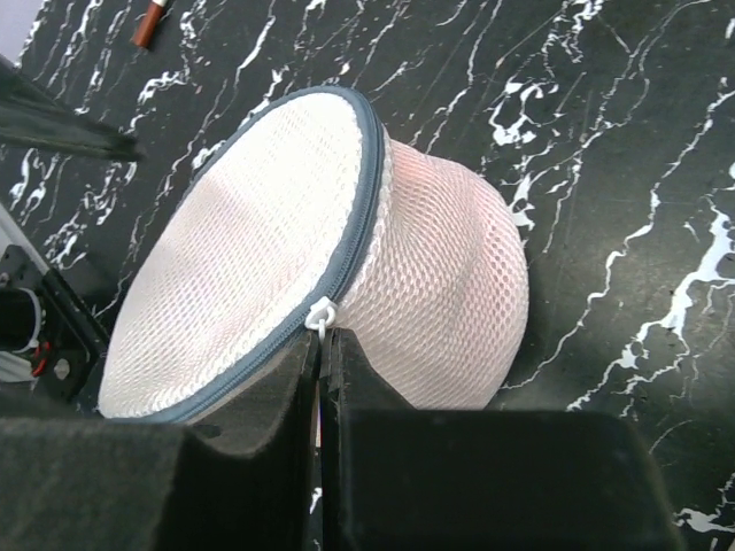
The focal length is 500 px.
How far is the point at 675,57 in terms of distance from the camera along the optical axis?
267 mm

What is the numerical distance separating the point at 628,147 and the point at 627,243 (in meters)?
0.05

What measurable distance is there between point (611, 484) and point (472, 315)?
0.516ft

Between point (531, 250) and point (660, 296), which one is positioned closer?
point (660, 296)

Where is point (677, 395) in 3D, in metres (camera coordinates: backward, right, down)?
(-0.249, 0.153, 0.060)

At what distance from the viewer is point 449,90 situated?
32.3 cm

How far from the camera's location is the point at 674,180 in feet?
0.86

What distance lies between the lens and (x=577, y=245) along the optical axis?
0.28 m

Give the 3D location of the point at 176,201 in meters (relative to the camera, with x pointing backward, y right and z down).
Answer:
(-0.425, -0.166, -0.064)

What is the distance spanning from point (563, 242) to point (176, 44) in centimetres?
38.3

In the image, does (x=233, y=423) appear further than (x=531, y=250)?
No

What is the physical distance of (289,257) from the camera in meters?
0.16

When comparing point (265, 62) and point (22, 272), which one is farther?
point (22, 272)

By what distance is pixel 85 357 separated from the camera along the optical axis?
44.9 centimetres

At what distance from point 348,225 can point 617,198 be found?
0.19 metres

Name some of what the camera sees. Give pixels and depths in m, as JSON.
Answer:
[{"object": "bra", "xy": [455, 276], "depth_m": 0.177}]

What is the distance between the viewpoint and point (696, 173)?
0.26 metres

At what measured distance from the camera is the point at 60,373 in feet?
1.52
